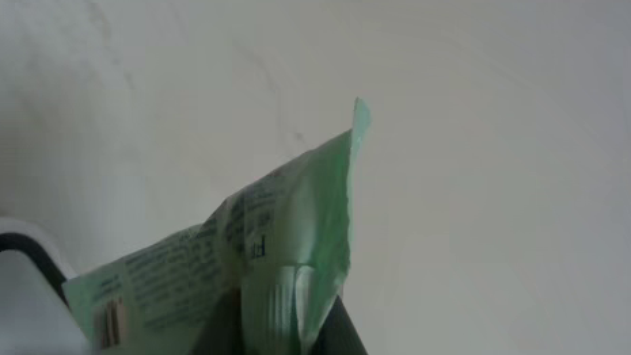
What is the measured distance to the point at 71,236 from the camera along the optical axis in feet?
0.71

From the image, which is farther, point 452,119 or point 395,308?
point 395,308

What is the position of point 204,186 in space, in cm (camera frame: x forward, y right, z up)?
(21.3, -5.5, -0.4)

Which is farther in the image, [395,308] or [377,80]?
[395,308]

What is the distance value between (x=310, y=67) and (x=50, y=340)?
15.9 cm

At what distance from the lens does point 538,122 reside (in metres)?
0.21

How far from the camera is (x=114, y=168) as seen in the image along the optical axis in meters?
0.21

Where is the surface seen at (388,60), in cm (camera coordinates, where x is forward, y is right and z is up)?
(20.0, 3.2, 5.3)

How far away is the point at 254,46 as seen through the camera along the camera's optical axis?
19.8cm

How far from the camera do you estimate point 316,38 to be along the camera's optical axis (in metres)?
0.20

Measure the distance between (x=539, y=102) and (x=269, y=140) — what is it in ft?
0.41

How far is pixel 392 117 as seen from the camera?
0.675ft

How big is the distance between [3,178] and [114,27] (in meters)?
0.10

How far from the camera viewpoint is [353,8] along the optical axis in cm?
19.4

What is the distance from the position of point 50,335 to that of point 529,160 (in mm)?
221

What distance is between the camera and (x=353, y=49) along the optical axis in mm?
198

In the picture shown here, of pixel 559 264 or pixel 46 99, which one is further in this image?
pixel 559 264

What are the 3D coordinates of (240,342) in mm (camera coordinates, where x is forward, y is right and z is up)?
(72, -12, -27)

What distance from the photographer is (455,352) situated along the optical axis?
0.24 meters

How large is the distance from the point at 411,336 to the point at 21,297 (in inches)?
7.28

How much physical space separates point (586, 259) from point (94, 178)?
0.798 ft
